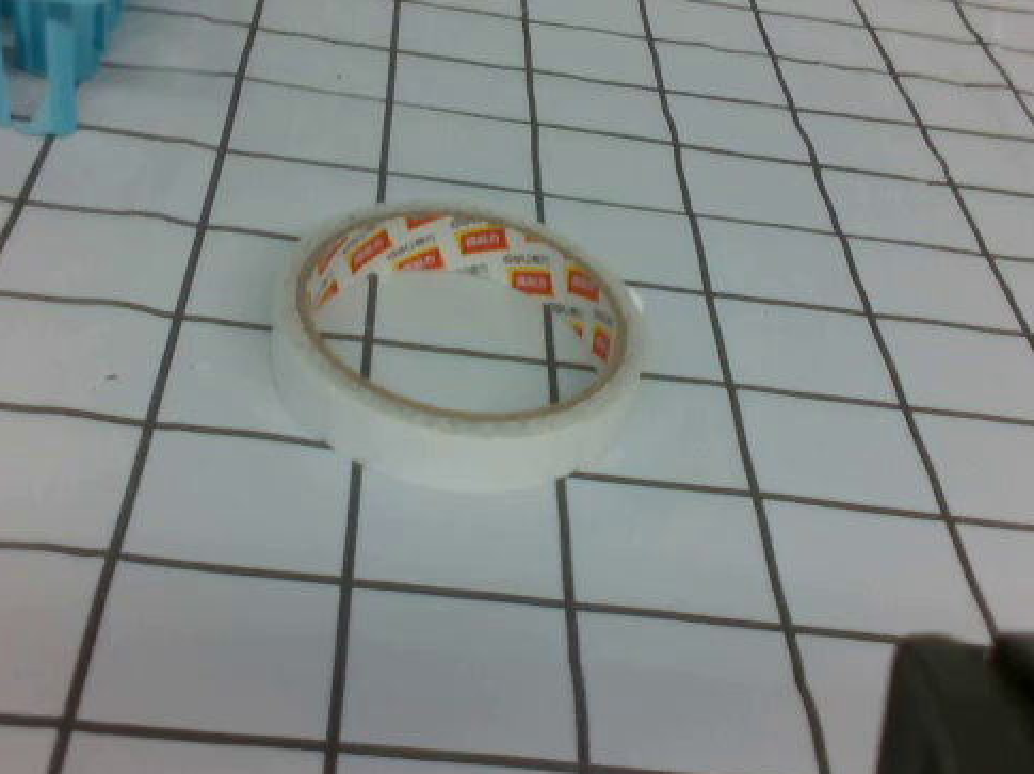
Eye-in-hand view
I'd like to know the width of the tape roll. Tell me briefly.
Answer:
Measured across, the tape roll comes to 3.4 in.
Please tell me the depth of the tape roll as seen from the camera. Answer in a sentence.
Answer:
From the look of it, the tape roll is 11.2 in from the camera.
